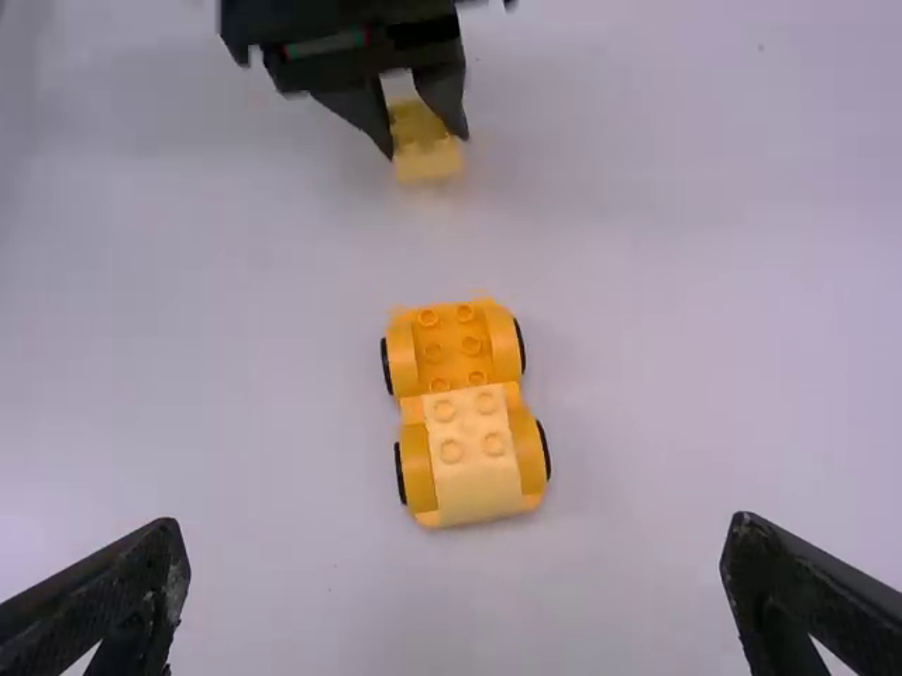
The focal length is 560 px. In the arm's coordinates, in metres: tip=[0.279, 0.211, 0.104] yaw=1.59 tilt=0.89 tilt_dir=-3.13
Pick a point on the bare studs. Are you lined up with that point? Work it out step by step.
Bare studs: at (433, 351)
Going straight down, the gripper lands at: (459, 578)
Gap right in the image ~ -0.010 m
Gap up in the image ~ 0.090 m
Image right, in the arm's axes = (cos(yaw), sin(yaw)) = (cos(1.59), sin(1.59)) = (-0.019, 1.000)
Image up, in the arm's axes = (-sin(yaw), cos(yaw)) = (-1.000, -0.019)
Move = gap right * image right + gap up * image up = -0.010 * (-0.019, 1.000) + 0.090 * (-1.000, -0.019) = (-0.090, -0.012) m
Goal = tip + move = (0.279, 0.211) + (-0.090, -0.012) = (0.189, 0.199) m
Length of the move = sqrt((-0.090)**2 + (-0.012)**2) = 0.091 m
Lined up (within 0.02 m)? 0.091 >= 0.02, so no
